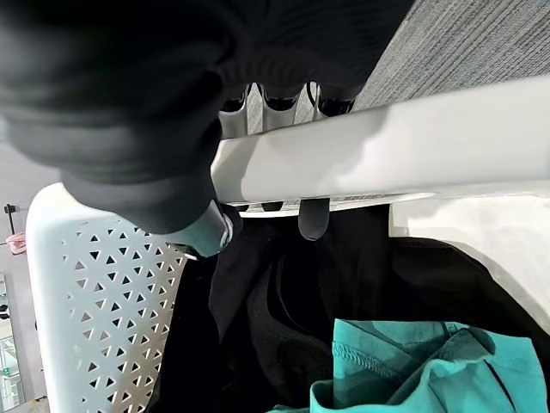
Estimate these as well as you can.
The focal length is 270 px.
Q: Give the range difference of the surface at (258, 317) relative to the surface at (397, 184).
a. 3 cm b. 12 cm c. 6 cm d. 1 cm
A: b
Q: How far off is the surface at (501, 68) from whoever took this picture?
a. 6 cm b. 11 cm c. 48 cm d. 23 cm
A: c
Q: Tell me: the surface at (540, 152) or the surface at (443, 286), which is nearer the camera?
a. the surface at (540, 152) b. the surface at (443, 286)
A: a
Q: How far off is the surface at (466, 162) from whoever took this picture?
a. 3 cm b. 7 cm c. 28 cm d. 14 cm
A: b
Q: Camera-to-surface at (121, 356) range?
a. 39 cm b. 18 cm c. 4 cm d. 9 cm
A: b
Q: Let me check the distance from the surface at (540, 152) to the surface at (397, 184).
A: 3 cm
